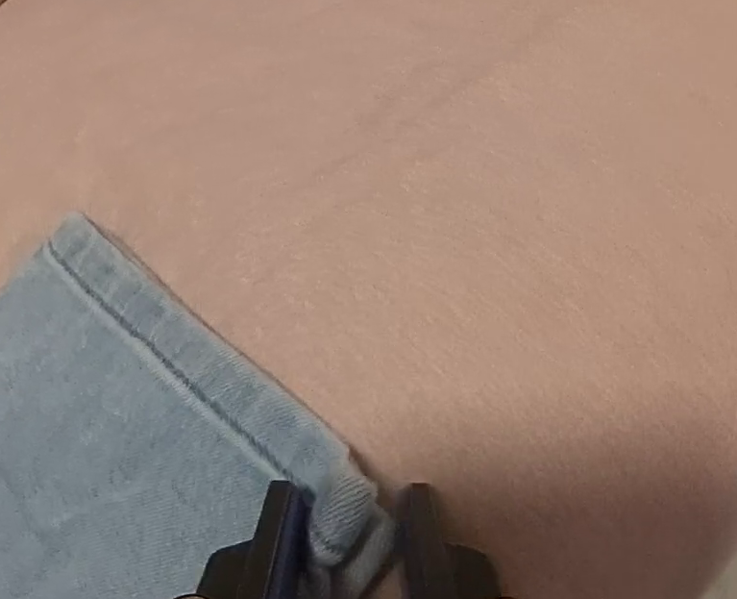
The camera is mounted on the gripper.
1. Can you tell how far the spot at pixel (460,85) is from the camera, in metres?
0.179 m.
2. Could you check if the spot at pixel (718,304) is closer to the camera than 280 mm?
Yes.
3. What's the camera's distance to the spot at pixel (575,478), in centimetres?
10.6 cm.
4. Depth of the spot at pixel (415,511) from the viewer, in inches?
4.0 in.
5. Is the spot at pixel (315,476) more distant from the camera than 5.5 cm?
Yes.
